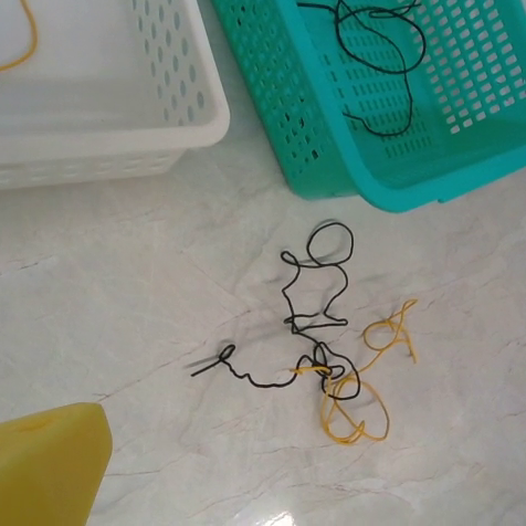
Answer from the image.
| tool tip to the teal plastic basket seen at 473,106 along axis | 362 mm |
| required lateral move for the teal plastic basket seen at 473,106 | right |
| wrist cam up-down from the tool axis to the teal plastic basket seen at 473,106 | up 26 mm |
